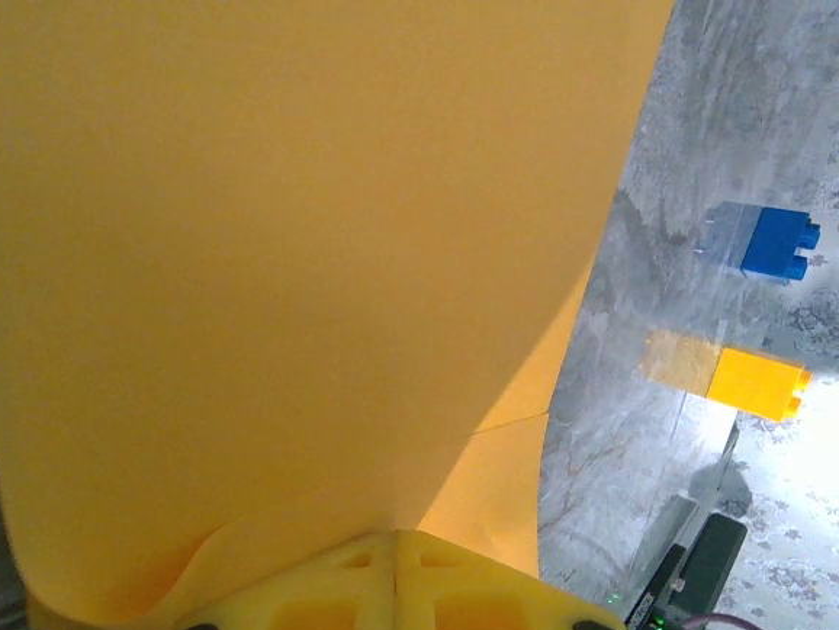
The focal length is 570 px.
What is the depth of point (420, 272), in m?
0.078
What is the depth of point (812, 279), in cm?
53.3
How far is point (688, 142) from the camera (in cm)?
15.5
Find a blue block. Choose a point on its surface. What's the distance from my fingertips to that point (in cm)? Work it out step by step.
Where the fingertips would meet: at (389, 563), depth ≈ 9.3 cm
Blue block: at (783, 232), depth ≈ 27.2 cm
Forward = object depth - fingertip depth = 27.2 - 9.3 = 17.9 cm
Right of the fingertips ≈ 19.2 cm
Down from the fingertips ≈ -9.1 cm
Distance = sqrt(forward^2 + right^2 + down^2) = sqrt(17.9^2 + 19.2^2 + (-9.1)^2) = 27.8 cm
